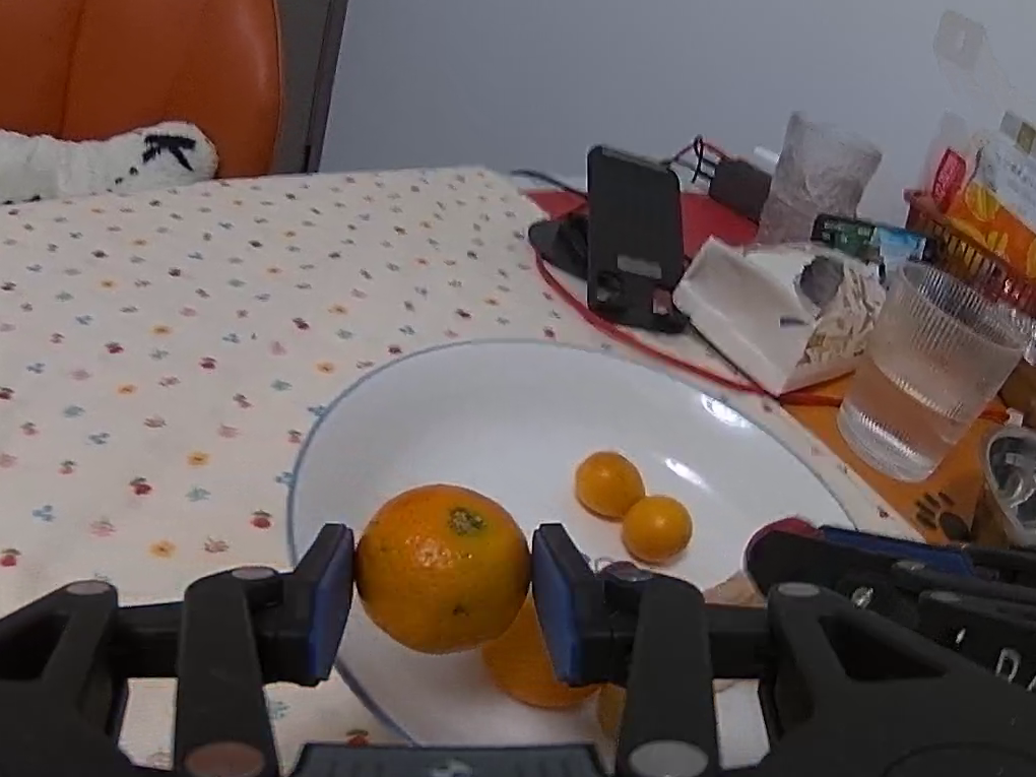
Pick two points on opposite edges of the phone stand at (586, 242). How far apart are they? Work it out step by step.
Real size ~ 9.6 cm
Opposite edges: (533, 245), (682, 237)
Size in pixels = sqrt((682 - 533)**2 + (245 - 237)**2) = 149 px
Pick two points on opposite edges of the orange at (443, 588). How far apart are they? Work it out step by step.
Real size ~ 3.5 cm
Opposite edges: (443, 483), (443, 654)
Size in pixels = 654 - 483 = 171 px
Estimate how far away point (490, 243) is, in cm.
47.4
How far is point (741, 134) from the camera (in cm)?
90.2
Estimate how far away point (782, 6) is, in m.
0.804
